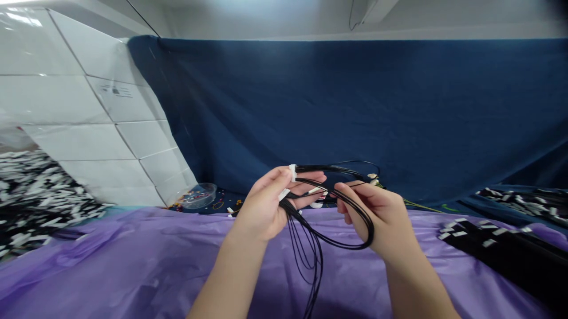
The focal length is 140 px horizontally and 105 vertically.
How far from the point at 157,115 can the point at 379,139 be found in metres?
0.76

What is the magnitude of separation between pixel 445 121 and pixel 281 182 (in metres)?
0.60

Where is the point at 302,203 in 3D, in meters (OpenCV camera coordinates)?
(0.017, 0.083, 0.191)

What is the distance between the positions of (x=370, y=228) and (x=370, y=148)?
444 millimetres

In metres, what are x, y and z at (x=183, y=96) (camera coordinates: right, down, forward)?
(-0.333, -0.258, 0.438)

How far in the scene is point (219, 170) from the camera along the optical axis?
1.854ft

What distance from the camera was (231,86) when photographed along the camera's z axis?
0.42 m

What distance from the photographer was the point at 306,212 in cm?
46.2

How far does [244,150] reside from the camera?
52.5 centimetres

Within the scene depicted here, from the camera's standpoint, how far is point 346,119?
45.3cm

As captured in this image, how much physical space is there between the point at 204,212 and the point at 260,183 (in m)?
0.44

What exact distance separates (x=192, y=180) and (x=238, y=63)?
0.63 m

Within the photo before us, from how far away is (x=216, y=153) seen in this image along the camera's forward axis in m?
0.53

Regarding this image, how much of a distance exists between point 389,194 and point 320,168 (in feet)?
0.27

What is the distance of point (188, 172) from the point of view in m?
0.62

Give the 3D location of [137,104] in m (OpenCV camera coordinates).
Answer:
(-0.434, -0.203, 0.397)

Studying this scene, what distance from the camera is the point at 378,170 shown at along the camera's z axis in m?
0.54

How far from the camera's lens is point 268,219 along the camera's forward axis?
6.41 inches
